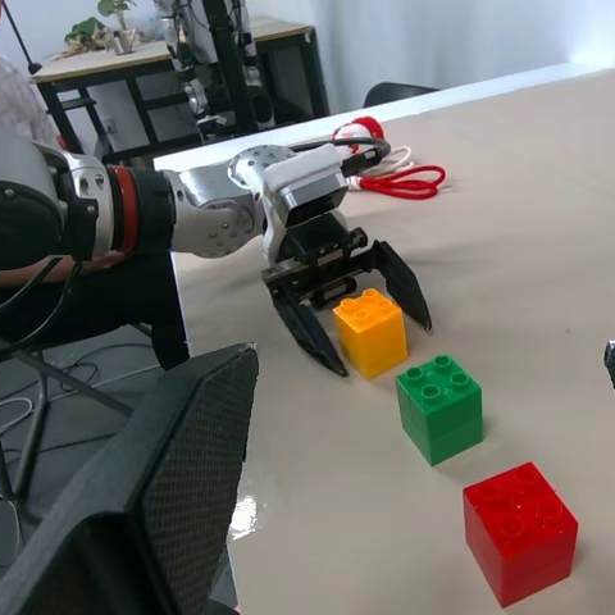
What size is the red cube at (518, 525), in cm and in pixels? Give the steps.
Physical size ≈ 4.6 cm
Edges: (494, 476), (549, 586)
Apparent size = √((549 - 494)² + (586 - 476)²) = 123 px
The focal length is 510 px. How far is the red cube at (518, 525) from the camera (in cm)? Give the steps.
Distance from the camera = focal length · physical size / apparent size = 510 · 4.6 / 123 = 19.1 cm
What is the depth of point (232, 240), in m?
0.39
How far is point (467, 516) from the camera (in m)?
0.20
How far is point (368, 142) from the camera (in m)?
0.38
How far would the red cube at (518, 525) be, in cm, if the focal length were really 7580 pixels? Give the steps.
Distance from the camera = focal length · physical size / apparent size = 7580 · 4.6 / 123 = 283.5 cm
